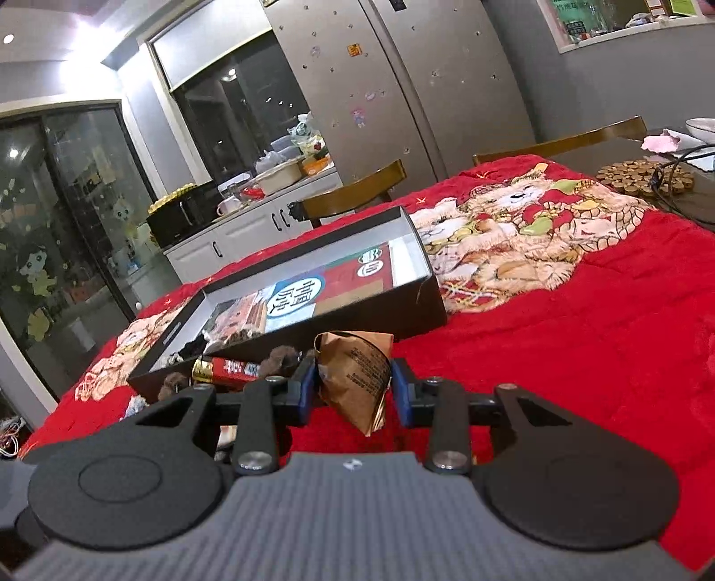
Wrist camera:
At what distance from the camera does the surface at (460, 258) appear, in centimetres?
I'd estimate 30.7cm.
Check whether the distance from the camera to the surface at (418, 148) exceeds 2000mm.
nope
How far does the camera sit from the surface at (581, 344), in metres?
It's about 0.157m away.
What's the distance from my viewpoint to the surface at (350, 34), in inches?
Its depth is about 44.1in.
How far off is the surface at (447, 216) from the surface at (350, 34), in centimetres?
That's roughly 119.7cm.
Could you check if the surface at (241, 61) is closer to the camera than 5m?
yep
